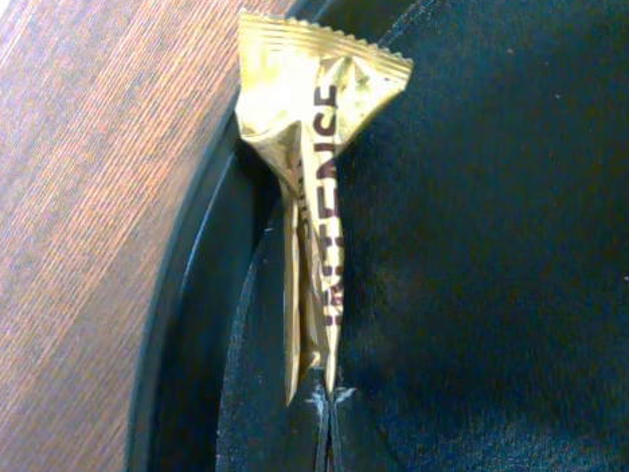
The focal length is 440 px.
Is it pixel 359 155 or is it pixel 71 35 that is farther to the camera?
pixel 71 35

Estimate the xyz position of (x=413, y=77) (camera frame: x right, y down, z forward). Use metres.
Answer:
(0.028, -0.045, 0.122)

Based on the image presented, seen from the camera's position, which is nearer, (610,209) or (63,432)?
(610,209)

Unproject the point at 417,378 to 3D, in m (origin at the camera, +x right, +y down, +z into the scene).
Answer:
(0.026, 0.036, 0.110)

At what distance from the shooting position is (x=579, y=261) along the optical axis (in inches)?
3.87

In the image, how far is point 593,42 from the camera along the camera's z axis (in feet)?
0.341

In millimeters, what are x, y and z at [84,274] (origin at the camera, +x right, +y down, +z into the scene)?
(-91, 15, 176)

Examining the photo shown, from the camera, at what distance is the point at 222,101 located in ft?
0.519

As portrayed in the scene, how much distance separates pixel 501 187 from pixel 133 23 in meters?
0.165

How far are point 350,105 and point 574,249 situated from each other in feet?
0.204

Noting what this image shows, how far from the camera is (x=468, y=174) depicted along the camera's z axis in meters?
0.113

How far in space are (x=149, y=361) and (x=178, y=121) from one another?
3.55 inches

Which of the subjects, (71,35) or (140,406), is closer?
(140,406)

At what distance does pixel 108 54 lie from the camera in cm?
18.9

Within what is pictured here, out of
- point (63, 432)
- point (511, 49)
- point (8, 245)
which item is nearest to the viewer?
point (511, 49)

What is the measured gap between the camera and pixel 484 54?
115mm

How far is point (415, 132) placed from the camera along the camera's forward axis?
0.393 feet

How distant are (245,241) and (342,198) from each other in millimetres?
31

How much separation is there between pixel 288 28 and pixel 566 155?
0.239 ft

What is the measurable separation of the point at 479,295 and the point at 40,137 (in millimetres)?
198

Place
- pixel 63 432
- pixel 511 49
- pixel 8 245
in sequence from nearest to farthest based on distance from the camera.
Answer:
pixel 511 49 < pixel 63 432 < pixel 8 245

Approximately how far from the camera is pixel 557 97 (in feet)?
0.347

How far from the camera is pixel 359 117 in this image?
0.098m
